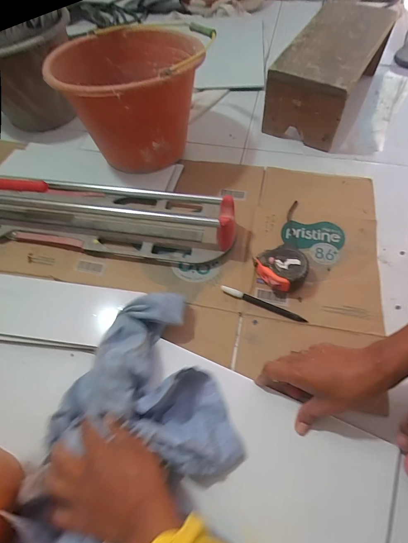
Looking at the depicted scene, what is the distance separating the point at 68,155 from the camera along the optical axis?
0.769 meters

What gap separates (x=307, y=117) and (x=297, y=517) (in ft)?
2.332

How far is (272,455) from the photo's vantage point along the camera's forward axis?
407mm

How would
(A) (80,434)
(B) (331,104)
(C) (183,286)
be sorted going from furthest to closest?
(B) (331,104)
(C) (183,286)
(A) (80,434)

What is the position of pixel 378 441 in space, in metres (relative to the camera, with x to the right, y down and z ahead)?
(0.234, 0.228, 0.409)

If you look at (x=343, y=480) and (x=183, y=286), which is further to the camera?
(x=183, y=286)

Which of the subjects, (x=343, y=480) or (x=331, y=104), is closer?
(x=343, y=480)

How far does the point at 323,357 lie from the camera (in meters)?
0.393

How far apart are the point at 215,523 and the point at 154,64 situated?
83.7 centimetres

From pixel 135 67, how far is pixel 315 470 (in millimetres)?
834

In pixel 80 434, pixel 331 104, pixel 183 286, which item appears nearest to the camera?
pixel 80 434

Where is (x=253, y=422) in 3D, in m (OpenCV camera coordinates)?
(0.069, 0.211, 0.425)

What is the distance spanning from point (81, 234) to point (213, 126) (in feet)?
1.370

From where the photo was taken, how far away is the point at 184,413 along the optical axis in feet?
1.400

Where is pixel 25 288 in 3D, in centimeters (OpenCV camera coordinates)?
(-32.2, 3.1, 55.0)

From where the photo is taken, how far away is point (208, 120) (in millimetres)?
764

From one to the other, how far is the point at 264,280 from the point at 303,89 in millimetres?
410

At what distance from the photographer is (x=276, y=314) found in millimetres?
507

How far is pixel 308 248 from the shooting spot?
0.569 metres

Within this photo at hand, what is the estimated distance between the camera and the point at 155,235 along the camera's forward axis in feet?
1.917

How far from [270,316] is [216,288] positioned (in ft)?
0.337

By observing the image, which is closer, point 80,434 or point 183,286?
point 80,434

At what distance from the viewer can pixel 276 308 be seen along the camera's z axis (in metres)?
0.507
